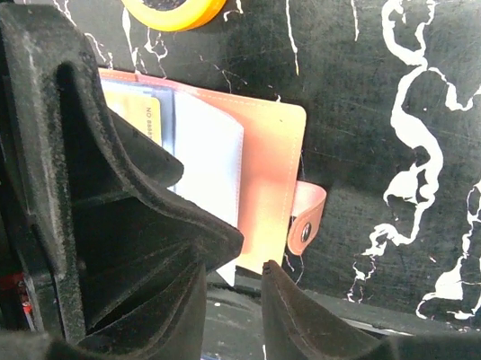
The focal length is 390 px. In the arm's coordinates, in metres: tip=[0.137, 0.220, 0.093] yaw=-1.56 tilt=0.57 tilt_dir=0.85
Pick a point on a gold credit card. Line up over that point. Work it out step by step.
Gold credit card: at (137, 107)
Where the gripper would land: (295, 190)
Error right in the picture: about -0.091 m
Error up in the picture: about 0.040 m
Picture right, in the arm's axes = (cos(yaw), sin(yaw)) = (cos(-1.56), sin(-1.56)) = (0.011, -1.000)
Picture up, in the arm's axes = (-sin(yaw), cos(yaw)) = (1.000, 0.011)
Move = error right * picture right + error up * picture up = -0.091 * (0.011, -1.000) + 0.040 * (1.000, 0.011) = (0.039, 0.091) m
New position = tip + move = (0.137, 0.220) + (0.039, 0.091) = (0.176, 0.311) m
Distance to move = sqrt(0.039^2 + 0.091^2) = 0.099 m
Already lined up (within 0.02 m)? 0.099 >= 0.02, so no
